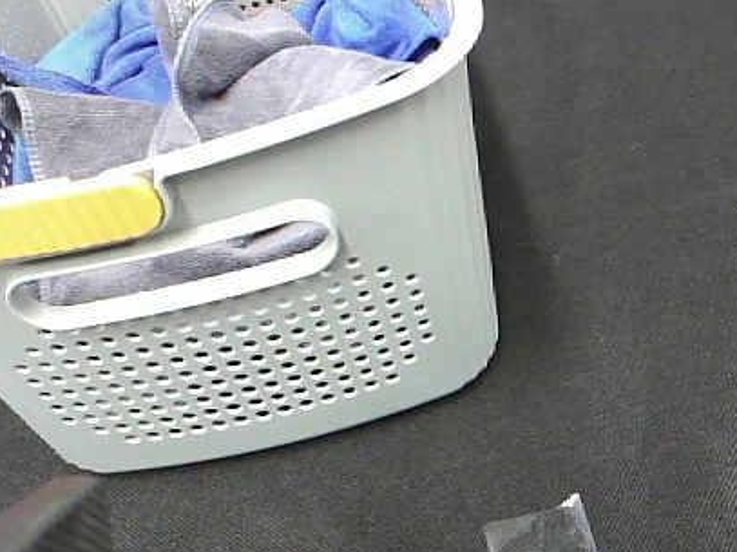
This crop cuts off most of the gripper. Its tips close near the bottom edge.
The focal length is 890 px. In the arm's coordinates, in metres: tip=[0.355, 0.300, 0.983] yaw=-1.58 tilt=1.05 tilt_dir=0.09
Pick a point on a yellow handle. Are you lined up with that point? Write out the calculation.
Yellow handle: pixel (15, 227)
Spot straight below the gripper: below the picture
Error right in the picture ≈ -0.144 m
Error up in the picture ≈ 0.151 m
Picture right, in the arm's axes = (cos(yaw), sin(yaw)) = (cos(-1.58), sin(-1.58)) = (-0.009, -1.000)
Picture up, in the arm's axes = (-sin(yaw), cos(yaw)) = (1.000, -0.009)
Move = error right × picture right + error up × picture up = -0.144 × (-0.009, -1.000) + 0.151 × (1.000, -0.009) = (0.152, 0.143) m
New position = tip + move = (0.355, 0.300) + (0.152, 0.143) = (0.507, 0.443) m
Distance to move = √(0.152² + 0.143²) = 0.209 m
Lined up (within 0.02 m)? 0.209 ≥ 0.02, so no
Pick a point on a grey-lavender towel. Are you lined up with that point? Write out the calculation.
Grey-lavender towel: pixel (239, 71)
Spot straight below the gripper: below the picture
Error right in the picture ≈ -0.118 m
Error up in the picture ≈ 0.330 m
Picture right, in the arm's axes = (cos(yaw), sin(yaw)) = (cos(-1.58), sin(-1.58)) = (-0.009, -1.000)
Picture up, in the arm's axes = (-sin(yaw), cos(yaw)) = (1.000, -0.009)
Move = error right × picture right + error up × picture up = -0.118 × (-0.009, -1.000) + 0.330 × (1.000, -0.009) = (0.331, 0.115) m
New position = tip + move = (0.355, 0.300) + (0.331, 0.115) = (0.686, 0.415) m
Distance to move = √(0.331² + 0.115²) = 0.350 m
Lined up (within 0.02 m)? 0.350 ≥ 0.02, so no
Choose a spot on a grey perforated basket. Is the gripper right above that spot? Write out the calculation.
Grey perforated basket: pixel (305, 364)
Spot straight below the gripper: below the picture
Error right in the picture ≈ -0.080 m
Error up in the picture ≈ 0.170 m
Picture right, in the arm's axes = (cos(yaw), sin(yaw)) = (cos(-1.58), sin(-1.58)) = (-0.009, -1.000)
Picture up, in the arm's axes = (-sin(yaw), cos(yaw)) = (1.000, -0.009)
Move = error right × picture right + error up × picture up = -0.080 × (-0.009, -1.000) + 0.170 × (1.000, -0.009) = (0.171, 0.078) m
New position = tip + move = (0.355, 0.300) + (0.171, 0.078) = (0.526, 0.378) m
Distance to move = √(0.171² + 0.078²) = 0.188 m
Lined up (within 0.02 m)? 0.188 ≥ 0.02, so no
